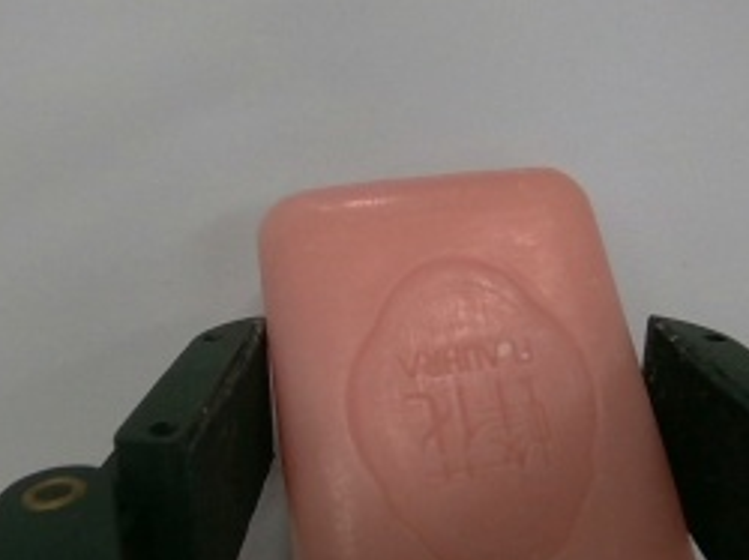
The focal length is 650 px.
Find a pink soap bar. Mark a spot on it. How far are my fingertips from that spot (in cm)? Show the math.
Where the fingertips would meet: pixel (445, 363), depth ≈ 11.2 cm
Pink soap bar: pixel (477, 429), depth ≈ 7.6 cm
Forward = object depth − fingertip depth = 7.6 − 11.2 = -3.6 cm
Right of the fingertips ≈ 0.0 cm
Down from the fingertips ≈ 0.6 cm
Straight-line distance = √(forward² + right² + down²) = √((-3.6)² + 0.0² + 0.6²) = 3.6 cm
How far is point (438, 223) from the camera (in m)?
0.09
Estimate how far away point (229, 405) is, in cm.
7.5
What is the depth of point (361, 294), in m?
0.08
